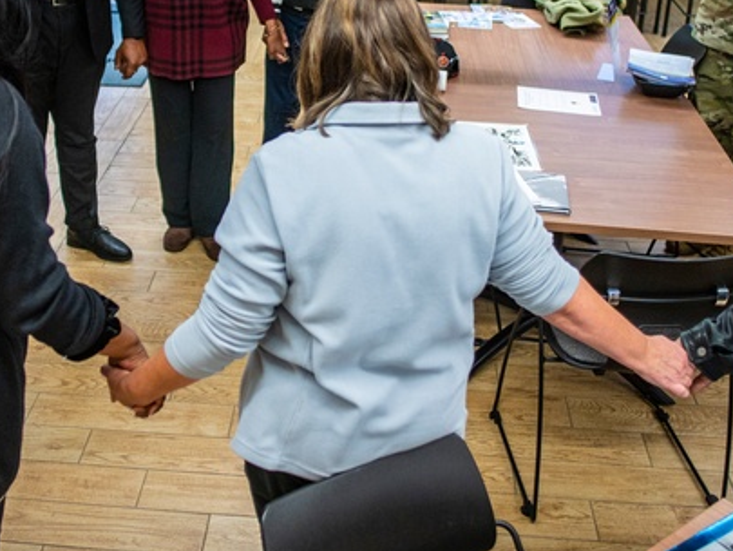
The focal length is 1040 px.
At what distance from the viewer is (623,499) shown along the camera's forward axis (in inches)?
115

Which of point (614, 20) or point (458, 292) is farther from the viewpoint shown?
point (614, 20)

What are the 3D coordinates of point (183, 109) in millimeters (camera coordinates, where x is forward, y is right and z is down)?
(3693, -659, -597)

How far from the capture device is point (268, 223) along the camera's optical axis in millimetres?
1517

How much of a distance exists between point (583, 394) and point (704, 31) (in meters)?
1.43

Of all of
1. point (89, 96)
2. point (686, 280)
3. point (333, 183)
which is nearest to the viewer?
point (333, 183)

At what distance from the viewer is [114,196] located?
4343mm

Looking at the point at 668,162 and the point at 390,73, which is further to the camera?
the point at 668,162

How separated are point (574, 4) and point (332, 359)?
2804 millimetres

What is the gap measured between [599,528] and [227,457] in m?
1.01

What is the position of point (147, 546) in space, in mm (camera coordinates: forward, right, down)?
(2655, -543, 658)

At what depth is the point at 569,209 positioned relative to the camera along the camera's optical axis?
103 inches

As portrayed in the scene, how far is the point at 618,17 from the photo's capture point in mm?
4301

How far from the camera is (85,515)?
2739 millimetres

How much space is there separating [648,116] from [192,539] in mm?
1847

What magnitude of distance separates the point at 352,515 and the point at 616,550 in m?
1.32

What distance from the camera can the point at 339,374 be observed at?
1.63 m

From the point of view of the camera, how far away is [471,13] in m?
4.18

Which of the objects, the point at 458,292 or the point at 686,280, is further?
the point at 686,280

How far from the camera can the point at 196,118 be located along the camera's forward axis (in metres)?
3.73

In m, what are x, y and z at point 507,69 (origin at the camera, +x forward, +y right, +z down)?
(3.58, 0.49, -0.71)

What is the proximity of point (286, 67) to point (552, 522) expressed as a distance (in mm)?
1880

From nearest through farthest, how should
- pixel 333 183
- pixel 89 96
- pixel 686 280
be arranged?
pixel 333 183, pixel 686 280, pixel 89 96
